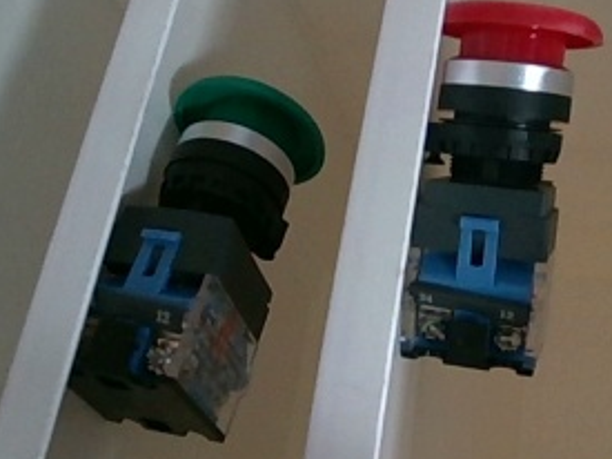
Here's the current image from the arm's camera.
**Question:** Quick one: is the red cap near (x=512, y=32) under 2.9 centimeters wide? (Y/N)
**Answer:** Y

**Question:** i need the depth for the red cap near (x=512, y=32)
[centimetres] Number only.
**Answer:** 18.0

